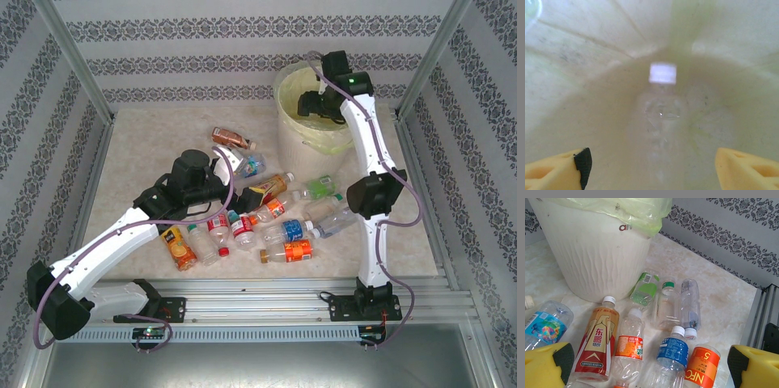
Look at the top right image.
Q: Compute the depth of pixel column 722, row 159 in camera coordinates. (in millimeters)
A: I'd estimate 86 millimeters.
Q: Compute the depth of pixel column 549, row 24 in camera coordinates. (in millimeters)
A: I'd estimate 114 millimeters.
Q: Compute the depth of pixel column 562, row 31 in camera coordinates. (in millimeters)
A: I'd estimate 124 millimeters.
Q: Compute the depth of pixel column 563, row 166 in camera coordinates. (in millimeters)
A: I'd estimate 68 millimeters.
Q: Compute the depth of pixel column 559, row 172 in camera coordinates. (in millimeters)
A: I'd estimate 64 millimeters.
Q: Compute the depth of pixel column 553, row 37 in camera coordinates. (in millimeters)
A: I'd estimate 121 millimeters.
